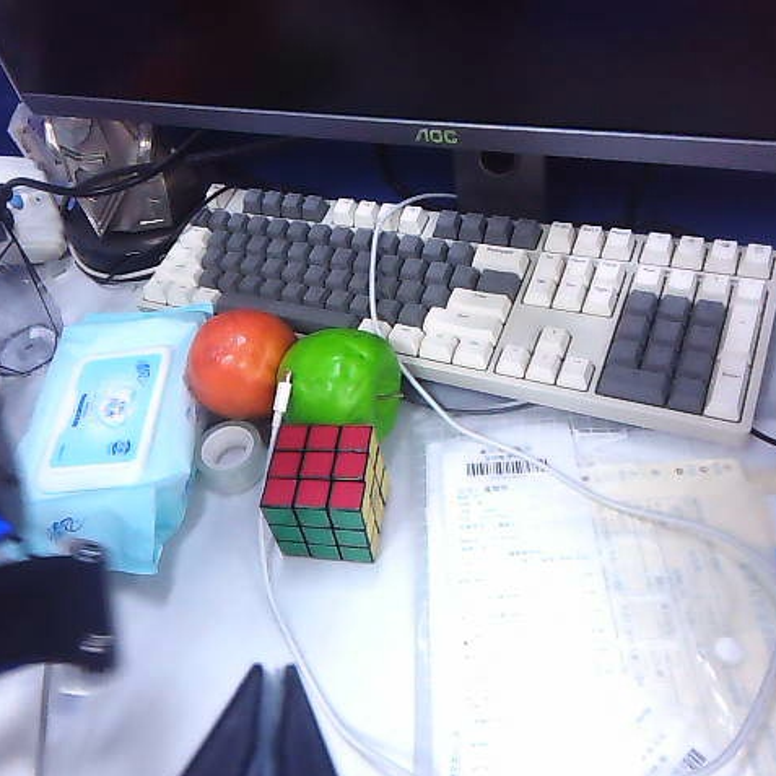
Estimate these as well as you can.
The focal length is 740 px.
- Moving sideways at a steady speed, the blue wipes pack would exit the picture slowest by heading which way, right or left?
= right
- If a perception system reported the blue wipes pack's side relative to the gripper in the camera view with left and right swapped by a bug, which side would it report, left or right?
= right
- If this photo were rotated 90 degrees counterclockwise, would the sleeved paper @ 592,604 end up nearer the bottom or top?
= top
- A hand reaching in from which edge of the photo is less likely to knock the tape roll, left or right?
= right
